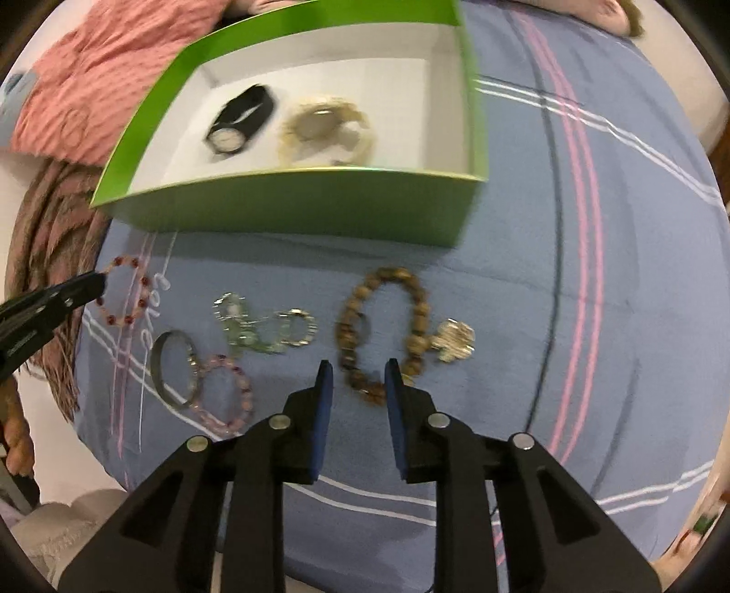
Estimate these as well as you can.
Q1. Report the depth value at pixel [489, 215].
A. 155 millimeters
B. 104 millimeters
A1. A

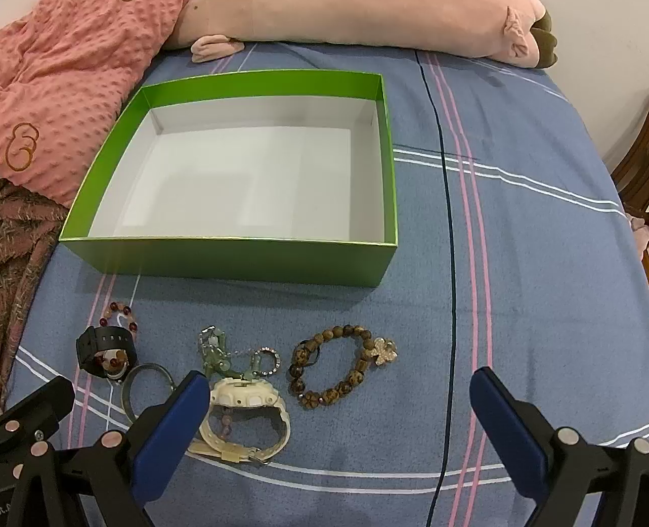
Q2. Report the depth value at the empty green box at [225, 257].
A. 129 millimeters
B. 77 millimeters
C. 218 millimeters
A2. C

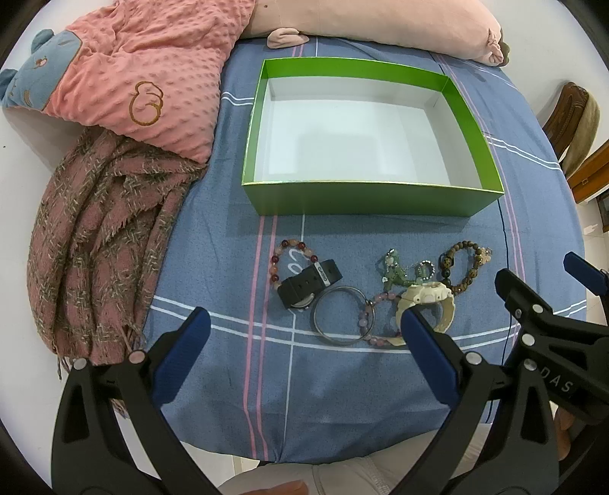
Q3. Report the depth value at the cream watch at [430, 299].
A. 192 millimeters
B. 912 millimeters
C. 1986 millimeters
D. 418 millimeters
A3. A

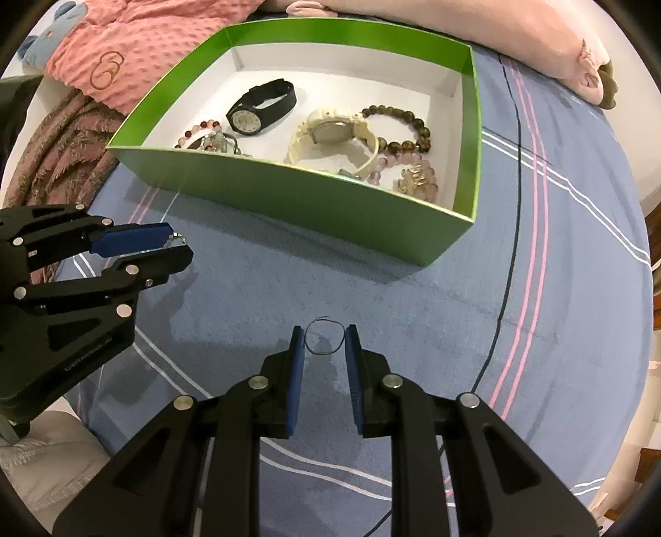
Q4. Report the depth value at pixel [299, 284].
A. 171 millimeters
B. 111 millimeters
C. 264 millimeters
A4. A

